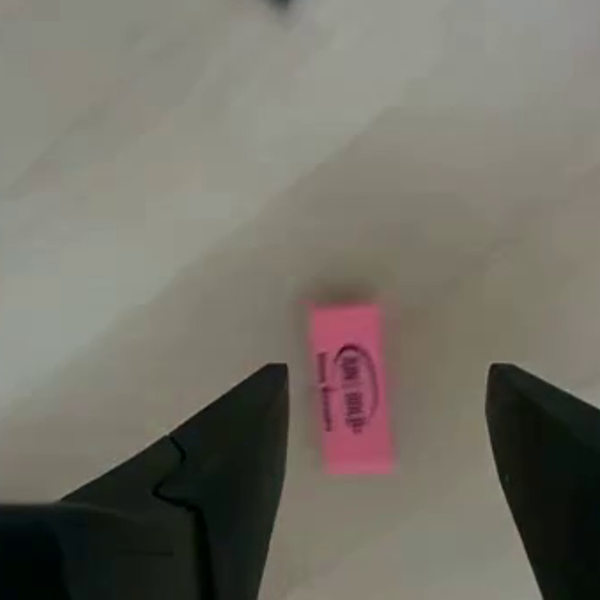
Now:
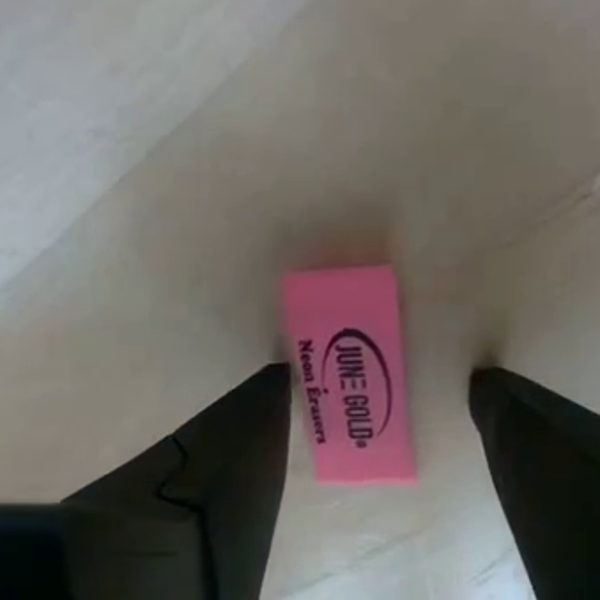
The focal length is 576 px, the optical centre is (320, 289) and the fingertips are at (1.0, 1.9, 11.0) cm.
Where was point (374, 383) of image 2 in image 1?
[366, 383]
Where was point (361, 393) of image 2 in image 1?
[357, 391]
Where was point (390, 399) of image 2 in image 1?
[376, 394]
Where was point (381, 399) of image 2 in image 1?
[370, 395]
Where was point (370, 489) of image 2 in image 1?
[363, 475]
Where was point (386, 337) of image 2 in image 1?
[375, 349]
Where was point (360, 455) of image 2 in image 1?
[355, 441]
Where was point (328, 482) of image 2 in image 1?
[331, 466]
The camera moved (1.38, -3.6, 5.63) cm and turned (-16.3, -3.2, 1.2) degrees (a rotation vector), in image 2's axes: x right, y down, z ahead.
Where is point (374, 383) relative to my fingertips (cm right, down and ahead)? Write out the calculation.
In image 1: (366, 383)
Lens distortion: small
With the camera's turn undone = (366, 383) rotated by (16.3, 3.2, -1.2) degrees = (399, 217)
Parallax in y = 217 − 383 = -166 px
Pixels from centre = 217 − 289 = -72 px
Depth = (focal length × move down − pixels from centre × move ahead) / parallax = (576 × (-3.6) − (-72) × 5.63) / (-166) = (-2073.6 − (-405.36)) / (-166) = -1668.24 / (-166) = 10.0 cm
Right of the camera = (x − centre x) × depth / focal length = (374 − 320) × 10.0 / 576 = 0.9 cm
Down from the camera = (y − centre y) × depth / focal length = (383 − 289) × 10.0 / 576 = 1.6 cm
From the fingertips = (right, down, depth) − fingertips = (0.9, 1.6, 10.0) − (1.0, 1.9, 11.0) = (-0.1, -0.3, -1.0) cm
Would closing now pinch that exact spot? yes
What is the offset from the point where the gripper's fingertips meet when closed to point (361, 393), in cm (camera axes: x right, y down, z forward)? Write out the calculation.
In image 1: (357, 391)
Lens distortion: small
With the camera's turn undone = (357, 391) rotated by (16.3, 3.2, -1.2) degrees = (390, 225)
Parallax in y = 225 − 393 = -168 px
Pixels from centre = 225 − 289 = -64 px
Depth = (focal length × move down − pixels from centre × move ahead) / parallax = (576 × (-3.6) − (-64) × 5.63) / (-168) = (-2073.6 − (-360.32)) / (-168) = -1713.28 / (-168) = 10.2 cm
Right of the camera = (x − centre x) × depth / focal length = (361 − 320) × 10.2 / 576 = 0.7 cm
Down from the camera = (y − centre y) × depth / focal length = (393 − 289) × 10.2 / 576 = 1.8 cm
From the fingertips = (right, down, depth) − fingertips = (0.7, 1.8, 10.2) − (1.0, 1.9, 11.0) = (-0.3, -0.1, -0.8) cm
Would closing now pinch that exact spot? yes
